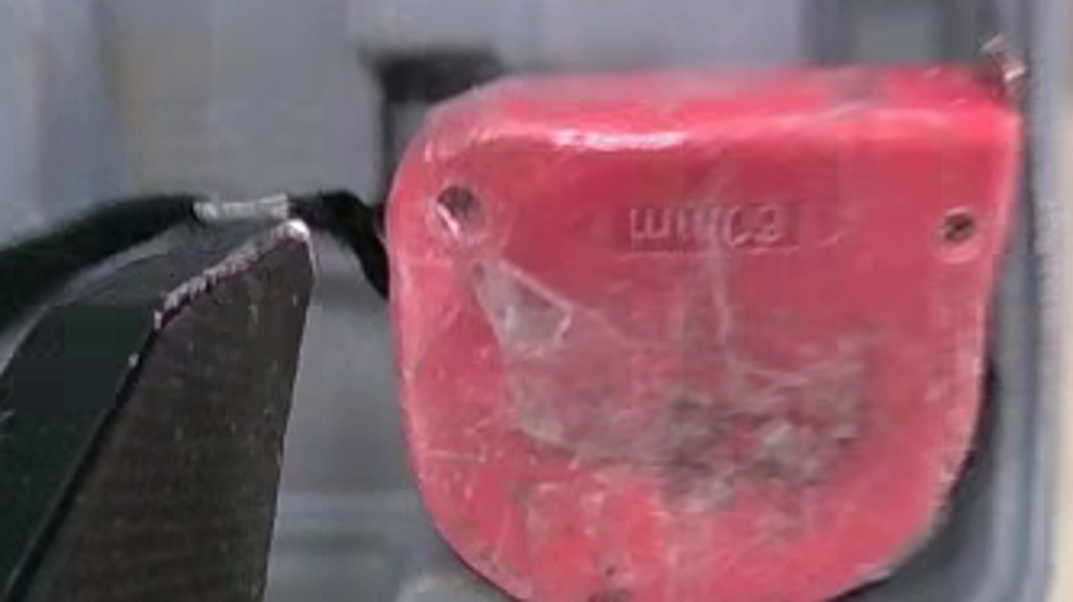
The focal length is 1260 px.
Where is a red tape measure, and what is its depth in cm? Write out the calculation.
Position in the image: (697, 346)
Edges: (398, 363), (987, 341)
Apparent span = sqrt((987 - 398)**2 + (363 - 341)**2) = 589 px
Actual span ~ 5.5 cm
Depth = focal length * actual span / apparent span = 1260 * 5.5 / 589 = 11.8 cm
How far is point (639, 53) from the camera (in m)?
0.129
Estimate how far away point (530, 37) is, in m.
0.128
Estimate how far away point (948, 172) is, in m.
0.112
